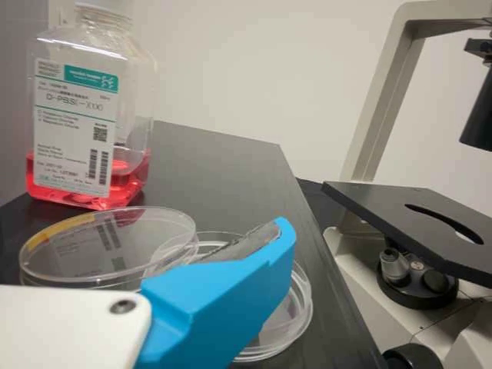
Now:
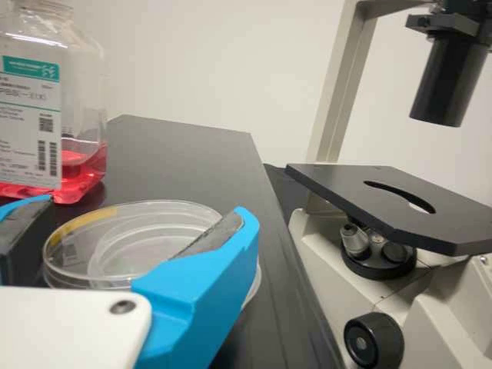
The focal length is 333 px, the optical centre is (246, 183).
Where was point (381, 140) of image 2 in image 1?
[410, 158]
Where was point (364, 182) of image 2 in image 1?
[406, 205]
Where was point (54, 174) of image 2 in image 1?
[103, 182]
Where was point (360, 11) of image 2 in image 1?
[408, 31]
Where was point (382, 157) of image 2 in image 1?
[410, 176]
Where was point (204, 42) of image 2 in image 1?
[236, 52]
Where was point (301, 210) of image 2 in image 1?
[335, 228]
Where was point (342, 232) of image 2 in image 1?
[381, 256]
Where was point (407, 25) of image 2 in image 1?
[465, 49]
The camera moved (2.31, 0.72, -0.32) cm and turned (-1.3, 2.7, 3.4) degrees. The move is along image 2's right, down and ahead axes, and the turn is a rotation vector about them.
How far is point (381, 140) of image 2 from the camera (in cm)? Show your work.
In image 1: (410, 158)
Lens distortion: small
Without the rotation = (410, 158) rotated by (1.3, -2.7, -3.4) degrees = (389, 142)
Disparity in x = 389 - 381 = 8 px, too small to triangulate
Depth: about 105.7 cm
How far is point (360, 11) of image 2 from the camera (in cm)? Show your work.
In image 1: (408, 31)
Lens distortion: small
Without the rotation = (408, 31) rotated by (1.3, -2.7, -3.4) degrees = (381, 16)
Disparity in x = 381 - 360 = 21 px
Pixels from centre = 381 - 246 = 135 px
Depth = (focal length * move right - pixels from centre * move ahead) / disparity = (333 * 2.31 - 135 * (-0.32)) / 21 = (769.23 - (-43.2)) / 21 = 812.43 / 21 = 38.7 cm
